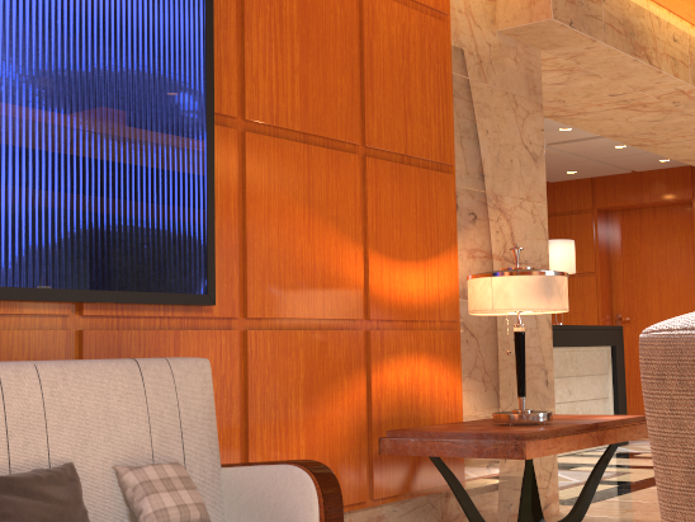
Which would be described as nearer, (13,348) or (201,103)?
(13,348)

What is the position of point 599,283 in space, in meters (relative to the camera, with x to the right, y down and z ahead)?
(3.15, 0.29, 13.94)

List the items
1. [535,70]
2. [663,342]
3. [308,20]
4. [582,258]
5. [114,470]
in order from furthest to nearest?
[582,258] → [535,70] → [308,20] → [114,470] → [663,342]

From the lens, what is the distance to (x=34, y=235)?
3.68m

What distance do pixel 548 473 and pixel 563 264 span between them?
14.3 ft

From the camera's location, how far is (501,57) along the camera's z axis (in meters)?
6.33

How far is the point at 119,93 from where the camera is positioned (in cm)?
399

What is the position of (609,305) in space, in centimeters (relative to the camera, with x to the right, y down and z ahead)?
(332, 56, 1410)

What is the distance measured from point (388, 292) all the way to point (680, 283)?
925 cm

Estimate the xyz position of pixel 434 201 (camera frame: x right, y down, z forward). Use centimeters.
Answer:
(44, -30, 560)

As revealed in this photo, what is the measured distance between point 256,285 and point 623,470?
4.96 meters

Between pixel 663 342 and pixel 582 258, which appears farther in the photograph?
pixel 582 258

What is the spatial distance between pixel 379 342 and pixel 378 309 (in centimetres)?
15

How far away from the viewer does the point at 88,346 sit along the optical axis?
3878mm

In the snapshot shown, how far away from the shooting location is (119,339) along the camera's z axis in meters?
3.99

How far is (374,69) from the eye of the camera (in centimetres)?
528

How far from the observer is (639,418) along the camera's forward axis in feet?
17.5

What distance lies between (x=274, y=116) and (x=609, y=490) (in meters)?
3.97

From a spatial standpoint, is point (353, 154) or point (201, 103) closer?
point (201, 103)

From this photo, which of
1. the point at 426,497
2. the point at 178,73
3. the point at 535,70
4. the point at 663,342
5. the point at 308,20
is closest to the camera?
the point at 663,342

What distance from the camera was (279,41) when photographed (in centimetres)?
476

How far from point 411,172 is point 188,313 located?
1.64 m

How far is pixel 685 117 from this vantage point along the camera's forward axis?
8747 mm
